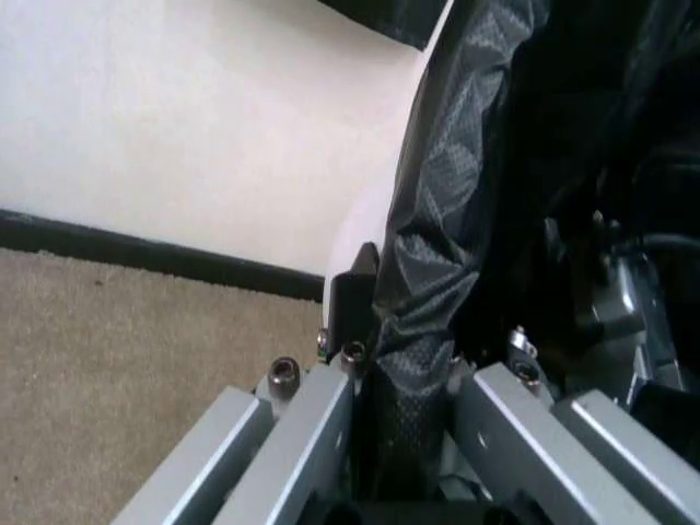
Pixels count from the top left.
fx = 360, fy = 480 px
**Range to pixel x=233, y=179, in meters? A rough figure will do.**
0.52m

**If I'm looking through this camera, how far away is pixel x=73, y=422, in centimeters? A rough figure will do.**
44cm

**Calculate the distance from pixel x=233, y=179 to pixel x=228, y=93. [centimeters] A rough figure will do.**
10cm

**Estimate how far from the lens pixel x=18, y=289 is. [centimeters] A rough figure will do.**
48cm

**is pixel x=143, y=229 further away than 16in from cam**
Yes

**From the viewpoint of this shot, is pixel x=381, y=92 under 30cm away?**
No

